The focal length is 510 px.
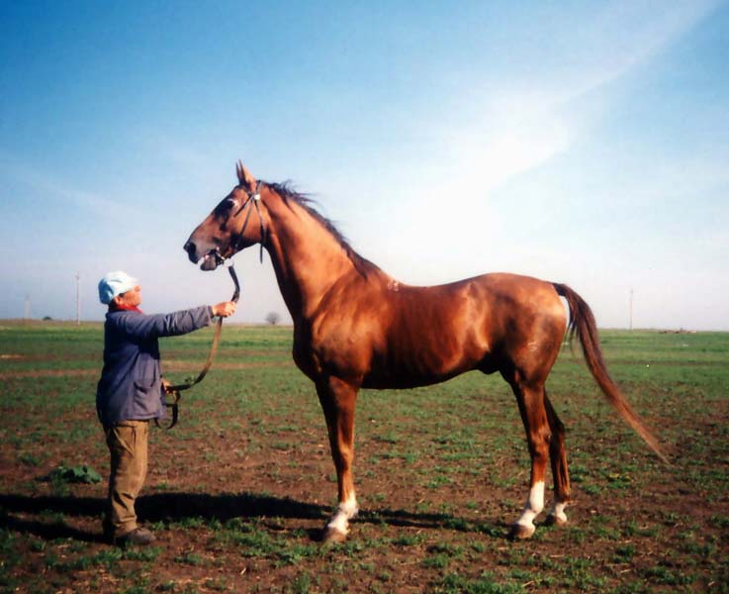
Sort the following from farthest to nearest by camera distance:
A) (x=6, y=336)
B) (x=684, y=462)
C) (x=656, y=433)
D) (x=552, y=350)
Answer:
(x=6, y=336) → (x=656, y=433) → (x=684, y=462) → (x=552, y=350)

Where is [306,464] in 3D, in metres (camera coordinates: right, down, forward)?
(-0.91, 2.62, 7.89)

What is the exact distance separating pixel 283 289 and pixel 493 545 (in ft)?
10.4

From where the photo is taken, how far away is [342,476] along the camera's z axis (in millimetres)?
4906

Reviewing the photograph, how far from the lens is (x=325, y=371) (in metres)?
4.83

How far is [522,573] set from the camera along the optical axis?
404cm

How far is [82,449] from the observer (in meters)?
8.75

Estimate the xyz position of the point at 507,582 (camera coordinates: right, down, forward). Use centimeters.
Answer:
(110, 218, 388)

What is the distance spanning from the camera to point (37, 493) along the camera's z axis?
6.27 meters

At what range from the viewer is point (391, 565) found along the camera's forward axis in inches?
167

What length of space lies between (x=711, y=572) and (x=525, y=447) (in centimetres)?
488

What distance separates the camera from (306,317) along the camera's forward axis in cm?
501

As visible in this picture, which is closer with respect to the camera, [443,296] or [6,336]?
[443,296]

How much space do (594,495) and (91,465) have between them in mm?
7237

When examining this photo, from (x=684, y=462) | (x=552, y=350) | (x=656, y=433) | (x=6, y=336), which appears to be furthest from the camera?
(x=6, y=336)

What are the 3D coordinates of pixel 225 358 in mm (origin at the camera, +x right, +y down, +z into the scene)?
(-8771, 3888, 31828)

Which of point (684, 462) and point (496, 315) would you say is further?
point (684, 462)

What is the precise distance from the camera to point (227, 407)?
13.6m

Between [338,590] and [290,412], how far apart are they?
9310mm

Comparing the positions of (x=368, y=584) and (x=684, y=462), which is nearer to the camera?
(x=368, y=584)

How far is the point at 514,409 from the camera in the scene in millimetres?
13383

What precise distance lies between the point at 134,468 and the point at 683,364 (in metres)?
31.6

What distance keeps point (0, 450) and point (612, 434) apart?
36.9 ft
